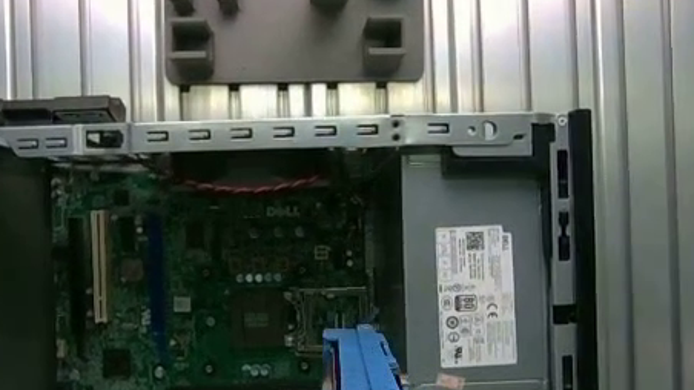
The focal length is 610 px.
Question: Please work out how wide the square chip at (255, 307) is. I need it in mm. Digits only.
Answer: 41

